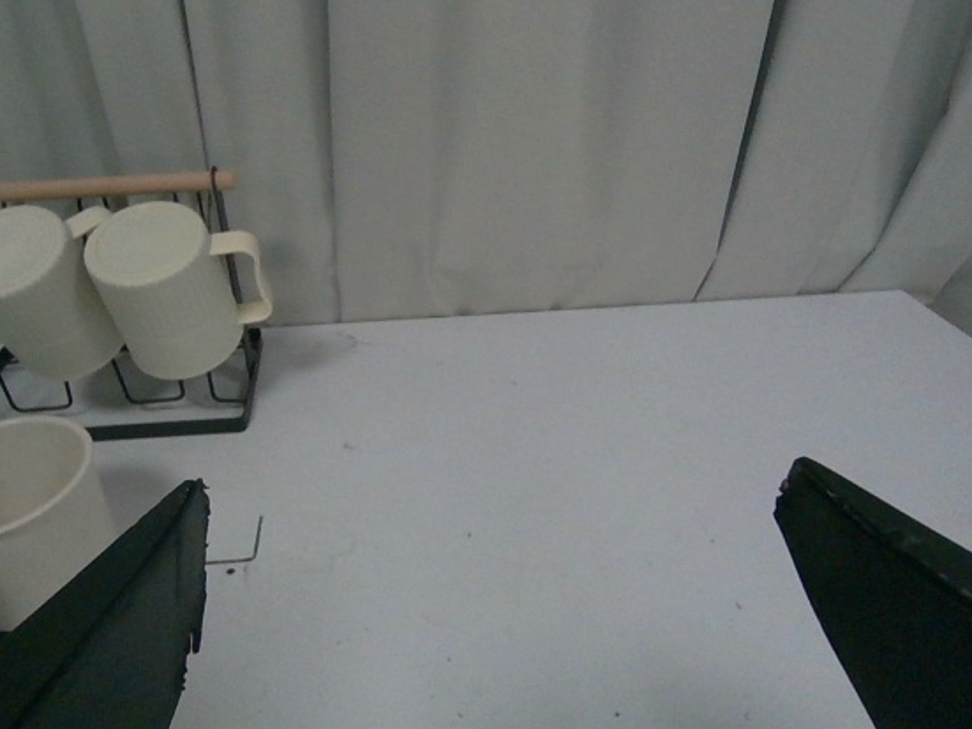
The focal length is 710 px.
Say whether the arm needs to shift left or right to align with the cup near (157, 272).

left

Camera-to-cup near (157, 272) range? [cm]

about 41.9 cm

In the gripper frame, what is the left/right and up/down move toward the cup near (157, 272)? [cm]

left by 15.9 cm / down by 11.2 cm

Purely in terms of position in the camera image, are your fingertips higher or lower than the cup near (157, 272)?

lower

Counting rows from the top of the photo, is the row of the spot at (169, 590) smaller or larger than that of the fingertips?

larger

